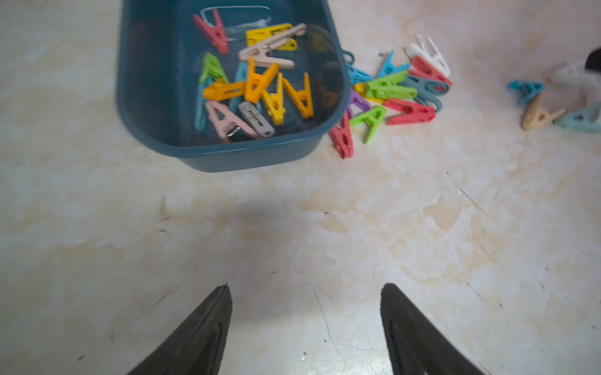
Q: pointing at the dark teal storage box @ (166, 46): required horizontal and vertical move
I need it in inches. Answer in a sentence.
A: The horizontal and vertical correction to target the dark teal storage box is 5.3 inches left and 4.2 inches up.
Q: Tell me if the small blue clothespin @ (531, 87) is further right than the fingers. (Y/N)
A: Y
Q: To get the small blue clothespin @ (531, 87) straight ahead of the gripper, up or down in its camera view? Answer in a sentence.
A: To face the small blue clothespin @ (531, 87) head-on, the arm should shift in its camera frame up.
